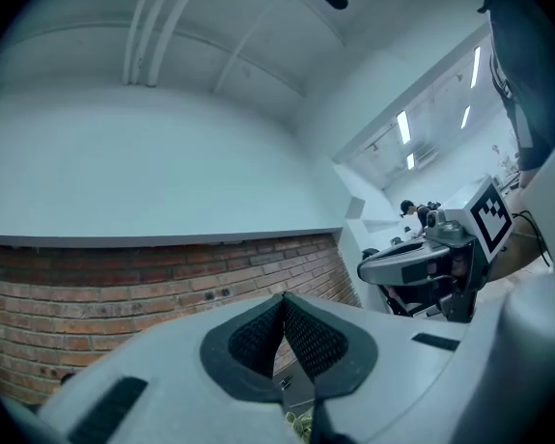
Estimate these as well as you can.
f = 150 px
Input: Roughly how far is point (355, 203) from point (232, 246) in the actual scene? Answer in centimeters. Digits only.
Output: 114.5
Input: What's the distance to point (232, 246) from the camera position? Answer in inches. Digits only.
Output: 28.1
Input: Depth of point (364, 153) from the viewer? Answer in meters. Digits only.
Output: 2.925
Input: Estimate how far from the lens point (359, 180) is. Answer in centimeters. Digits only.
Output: 311.4
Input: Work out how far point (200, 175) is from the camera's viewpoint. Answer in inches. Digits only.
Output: 25.5
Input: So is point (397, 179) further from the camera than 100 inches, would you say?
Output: Yes.
